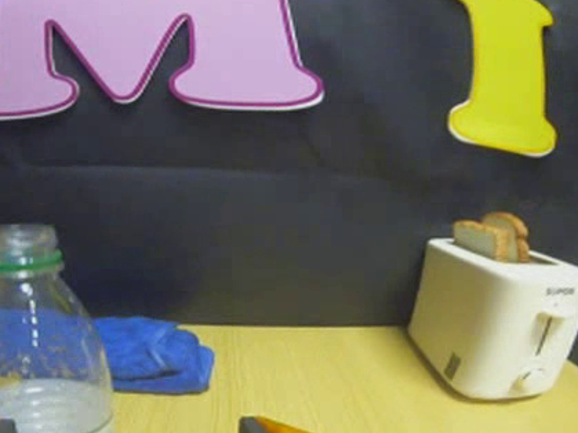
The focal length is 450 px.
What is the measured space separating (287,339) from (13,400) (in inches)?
18.57

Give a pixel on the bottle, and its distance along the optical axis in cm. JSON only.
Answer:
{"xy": [46, 389], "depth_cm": 15.1}

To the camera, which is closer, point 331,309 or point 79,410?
point 79,410

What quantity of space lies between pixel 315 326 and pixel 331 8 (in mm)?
496

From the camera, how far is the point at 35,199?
0.47m

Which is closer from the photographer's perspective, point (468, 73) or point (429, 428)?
point (429, 428)

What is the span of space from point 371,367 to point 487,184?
35.4cm

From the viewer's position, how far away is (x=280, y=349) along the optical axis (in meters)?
0.56

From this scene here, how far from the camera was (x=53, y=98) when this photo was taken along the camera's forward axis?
1.436 feet

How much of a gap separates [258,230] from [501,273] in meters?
0.31

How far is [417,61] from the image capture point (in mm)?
554

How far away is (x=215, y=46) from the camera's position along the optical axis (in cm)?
47.7

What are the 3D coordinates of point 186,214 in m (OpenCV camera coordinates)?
(-0.126, -0.003, 0.534)

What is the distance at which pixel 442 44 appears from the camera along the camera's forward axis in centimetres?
55.7

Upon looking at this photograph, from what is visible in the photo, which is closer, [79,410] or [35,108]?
[79,410]

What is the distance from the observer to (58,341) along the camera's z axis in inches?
6.27

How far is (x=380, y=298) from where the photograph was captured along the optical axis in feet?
2.14

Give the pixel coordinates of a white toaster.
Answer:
[501, 317]

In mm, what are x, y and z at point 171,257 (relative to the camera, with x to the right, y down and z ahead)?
(-150, 59, 548)
